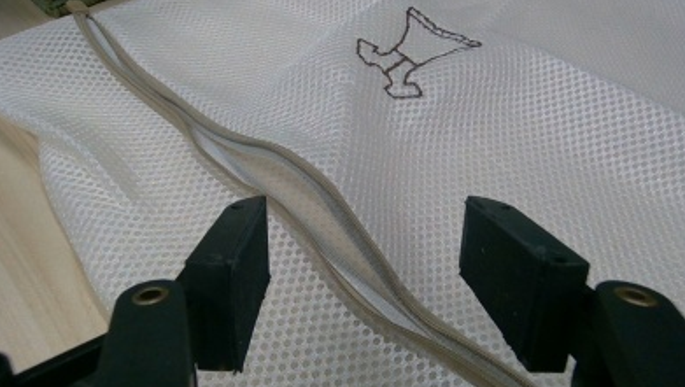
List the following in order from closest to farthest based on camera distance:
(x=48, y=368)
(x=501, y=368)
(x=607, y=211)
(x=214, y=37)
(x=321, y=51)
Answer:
(x=48, y=368), (x=501, y=368), (x=607, y=211), (x=321, y=51), (x=214, y=37)

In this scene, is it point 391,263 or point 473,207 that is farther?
point 391,263

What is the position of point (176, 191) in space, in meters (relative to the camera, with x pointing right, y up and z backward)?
(-0.078, 0.001, -0.175)

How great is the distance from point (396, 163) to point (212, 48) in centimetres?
14.3

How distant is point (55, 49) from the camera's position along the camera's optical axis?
0.218 metres

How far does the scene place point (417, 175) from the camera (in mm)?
186

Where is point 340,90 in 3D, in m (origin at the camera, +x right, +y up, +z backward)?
(-0.001, 0.052, -0.191)

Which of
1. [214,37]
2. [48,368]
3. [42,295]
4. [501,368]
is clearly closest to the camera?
[48,368]

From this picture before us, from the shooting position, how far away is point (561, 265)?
0.071m

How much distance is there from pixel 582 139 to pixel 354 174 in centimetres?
12.9

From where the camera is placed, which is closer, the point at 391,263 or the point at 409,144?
the point at 391,263

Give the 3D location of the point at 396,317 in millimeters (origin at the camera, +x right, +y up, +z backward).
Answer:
(20, -47, -144)

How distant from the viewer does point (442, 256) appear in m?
0.162

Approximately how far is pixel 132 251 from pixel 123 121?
8.1 cm

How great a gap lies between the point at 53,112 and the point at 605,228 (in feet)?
0.921

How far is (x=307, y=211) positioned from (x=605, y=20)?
10.72 inches

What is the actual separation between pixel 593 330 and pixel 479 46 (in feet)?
0.654

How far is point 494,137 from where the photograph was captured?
0.203 metres

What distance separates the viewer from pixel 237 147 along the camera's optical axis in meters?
0.185

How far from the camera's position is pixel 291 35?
0.249 m

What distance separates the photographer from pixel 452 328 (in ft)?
0.459

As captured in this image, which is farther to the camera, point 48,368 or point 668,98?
point 668,98

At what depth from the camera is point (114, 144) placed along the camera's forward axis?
189 millimetres
